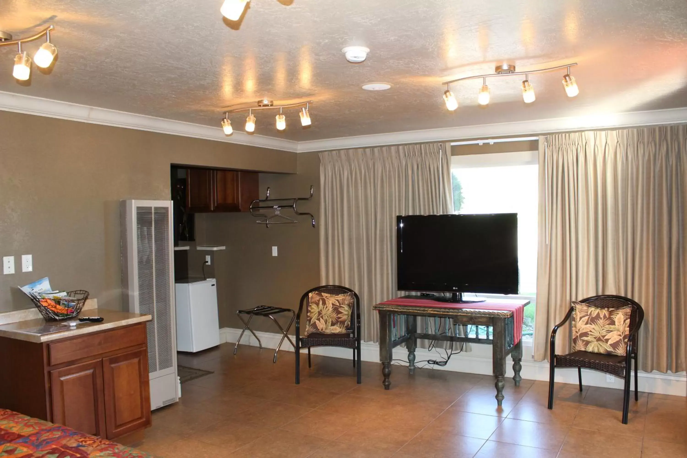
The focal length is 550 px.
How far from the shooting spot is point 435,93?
371cm

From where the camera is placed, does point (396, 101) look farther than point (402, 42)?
Yes

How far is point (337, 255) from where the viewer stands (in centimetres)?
582

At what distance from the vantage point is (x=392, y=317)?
497 centimetres

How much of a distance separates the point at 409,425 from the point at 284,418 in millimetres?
952

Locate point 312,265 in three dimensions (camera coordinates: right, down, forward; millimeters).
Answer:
(-352, 405, 6090)

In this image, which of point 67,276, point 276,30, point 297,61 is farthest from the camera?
point 67,276

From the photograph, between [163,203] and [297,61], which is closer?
[297,61]

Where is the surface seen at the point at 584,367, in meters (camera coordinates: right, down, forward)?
(1.84, 1.06, 4.18)

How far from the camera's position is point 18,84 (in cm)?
325

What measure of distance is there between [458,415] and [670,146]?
276 cm

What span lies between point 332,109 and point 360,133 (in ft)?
4.23

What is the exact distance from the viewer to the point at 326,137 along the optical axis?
18.9ft

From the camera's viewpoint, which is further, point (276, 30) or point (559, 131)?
point (559, 131)

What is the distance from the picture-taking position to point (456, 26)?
96.1 inches

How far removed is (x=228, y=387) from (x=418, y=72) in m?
3.30

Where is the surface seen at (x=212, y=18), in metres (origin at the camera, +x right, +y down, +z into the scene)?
(-0.55, -0.89, 2.29)

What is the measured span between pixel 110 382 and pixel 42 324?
22.2 inches

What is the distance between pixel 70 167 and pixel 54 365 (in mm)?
1451

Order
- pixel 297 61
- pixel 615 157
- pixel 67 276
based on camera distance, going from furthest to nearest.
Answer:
1. pixel 615 157
2. pixel 67 276
3. pixel 297 61

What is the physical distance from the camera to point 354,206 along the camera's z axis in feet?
18.9

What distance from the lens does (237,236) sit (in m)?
6.68

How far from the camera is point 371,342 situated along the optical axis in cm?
573
